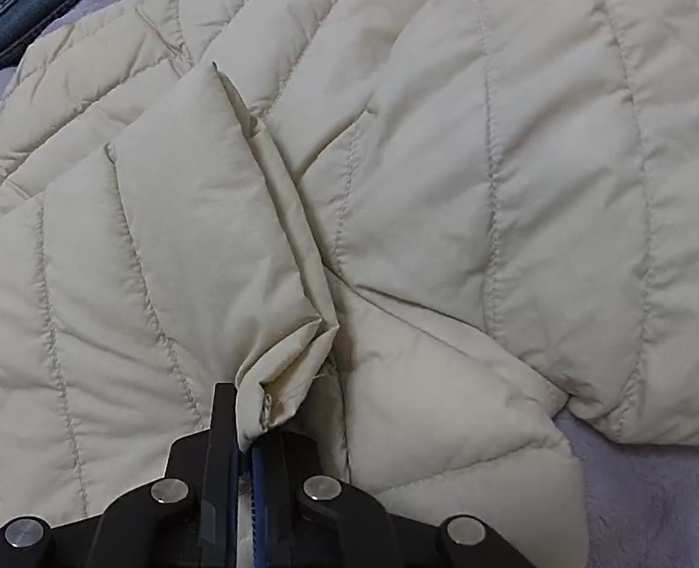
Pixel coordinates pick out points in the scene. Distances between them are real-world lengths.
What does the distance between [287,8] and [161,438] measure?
153mm

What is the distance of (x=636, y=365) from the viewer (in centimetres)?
9.4

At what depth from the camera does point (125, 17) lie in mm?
166

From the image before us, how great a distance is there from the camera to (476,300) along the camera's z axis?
0.107 meters

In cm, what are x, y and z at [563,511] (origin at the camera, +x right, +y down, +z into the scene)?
(5.0, 4.9, 8.7)

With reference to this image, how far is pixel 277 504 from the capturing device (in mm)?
76

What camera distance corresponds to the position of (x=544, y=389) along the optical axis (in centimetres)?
10.3

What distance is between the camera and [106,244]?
0.406 feet

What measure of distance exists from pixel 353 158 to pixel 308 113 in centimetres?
2.5

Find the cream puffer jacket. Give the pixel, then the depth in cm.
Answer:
[115, 247], 12.3 cm

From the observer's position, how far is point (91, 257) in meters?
0.124

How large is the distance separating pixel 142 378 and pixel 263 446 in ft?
0.148

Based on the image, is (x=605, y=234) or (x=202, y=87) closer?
(x=605, y=234)

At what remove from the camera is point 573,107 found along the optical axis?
9.9 cm

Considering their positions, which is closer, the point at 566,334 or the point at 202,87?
the point at 566,334

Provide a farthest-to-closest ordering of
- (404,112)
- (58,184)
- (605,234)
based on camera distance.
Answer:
(58,184) → (404,112) → (605,234)

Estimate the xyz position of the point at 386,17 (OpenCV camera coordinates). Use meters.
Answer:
(0.017, -0.089, 0.139)

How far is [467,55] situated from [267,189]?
66mm
